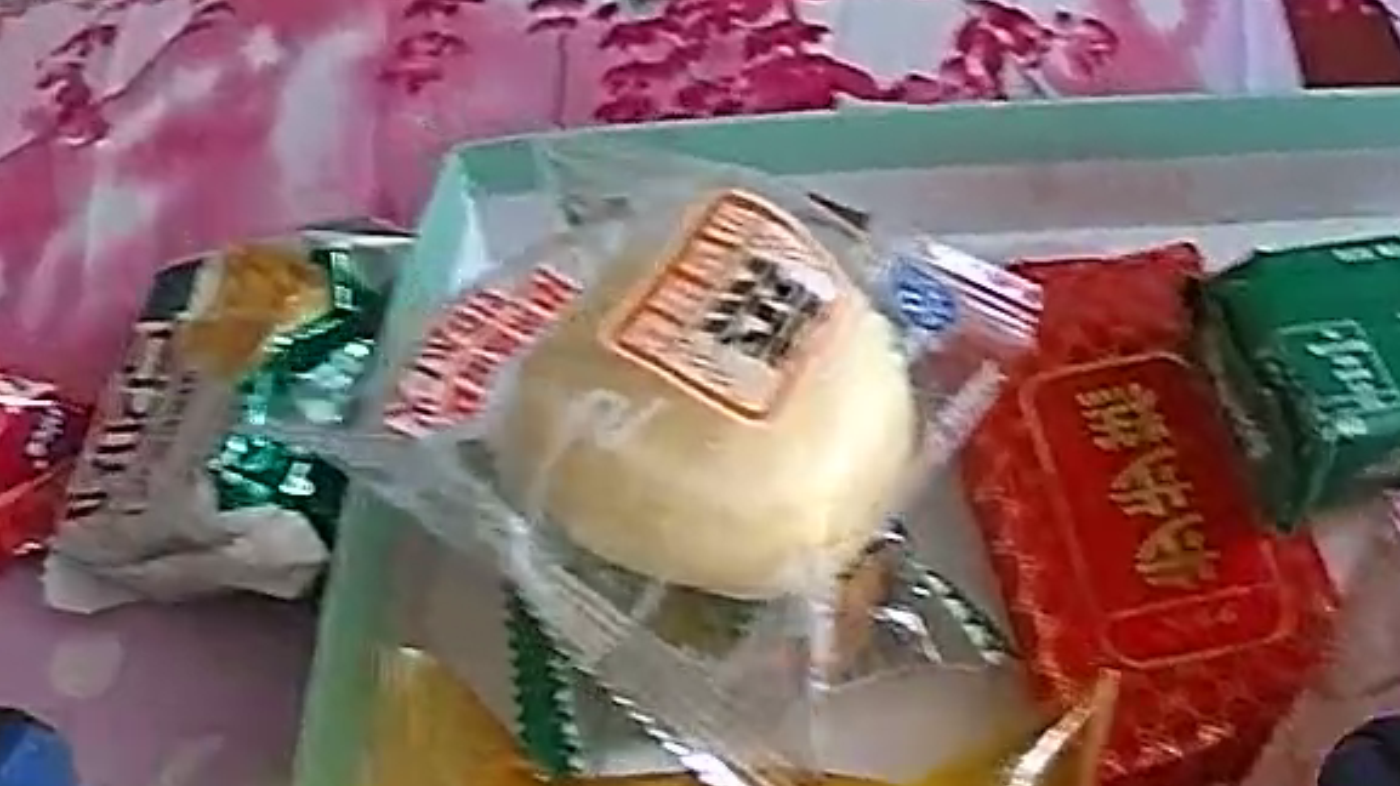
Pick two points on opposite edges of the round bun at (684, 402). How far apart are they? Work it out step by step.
True span ≈ 5.1 cm
Endpoints: (542, 340), (898, 496)
Apparent span = √((898 − 542)² + (496 − 340)²) = 389 px
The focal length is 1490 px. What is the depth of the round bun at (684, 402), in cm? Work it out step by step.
Distance = focal length × true span ÷ apparent span = 1490 × 5.1 ÷ 389 = 19.5 cm
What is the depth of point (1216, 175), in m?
0.279
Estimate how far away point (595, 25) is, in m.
0.340
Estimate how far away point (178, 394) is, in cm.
25.1
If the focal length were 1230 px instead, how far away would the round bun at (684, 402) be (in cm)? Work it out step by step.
Distance = focal length × true span ÷ apparent span = 1230 × 5.1 ÷ 389 = 16.1 cm
